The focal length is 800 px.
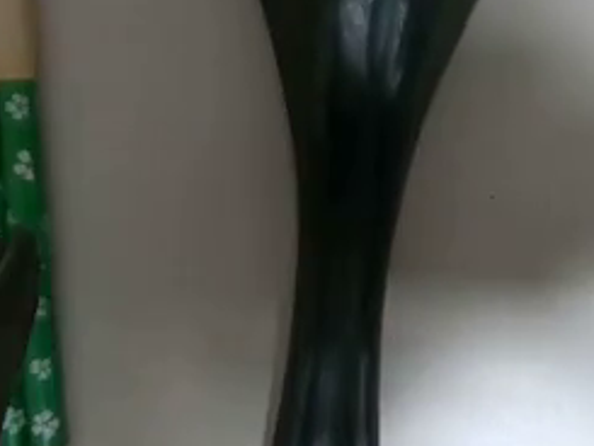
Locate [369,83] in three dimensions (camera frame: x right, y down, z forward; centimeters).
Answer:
(1.2, -2.3, 13.1)

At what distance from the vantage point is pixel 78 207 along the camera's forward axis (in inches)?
6.18

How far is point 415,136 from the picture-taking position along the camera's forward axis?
13.9cm

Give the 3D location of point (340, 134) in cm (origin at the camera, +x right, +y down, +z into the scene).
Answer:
(0.7, -1.5, 13.4)

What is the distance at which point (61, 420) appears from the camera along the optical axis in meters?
0.159

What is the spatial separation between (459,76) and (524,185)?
2.4cm

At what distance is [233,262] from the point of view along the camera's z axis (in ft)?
0.521

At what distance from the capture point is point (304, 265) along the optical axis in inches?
5.77

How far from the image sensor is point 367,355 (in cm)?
15.0

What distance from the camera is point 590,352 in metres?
0.159

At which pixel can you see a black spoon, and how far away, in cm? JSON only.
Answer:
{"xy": [357, 95], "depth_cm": 13.2}

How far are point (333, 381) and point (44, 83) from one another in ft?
0.261

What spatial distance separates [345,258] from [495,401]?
0.048 m

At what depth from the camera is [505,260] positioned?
156 mm

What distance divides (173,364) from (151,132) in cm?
4.8
